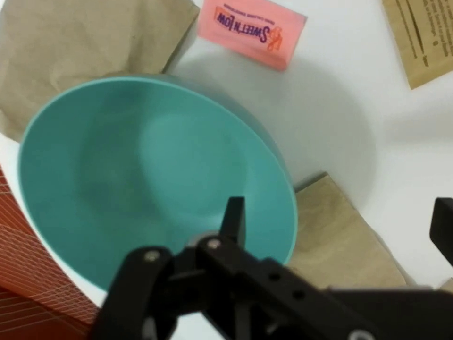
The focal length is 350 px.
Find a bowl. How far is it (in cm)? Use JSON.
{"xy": [143, 147], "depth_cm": 25.4}
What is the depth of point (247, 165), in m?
0.253
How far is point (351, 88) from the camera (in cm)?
22.9
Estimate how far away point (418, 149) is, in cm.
24.5
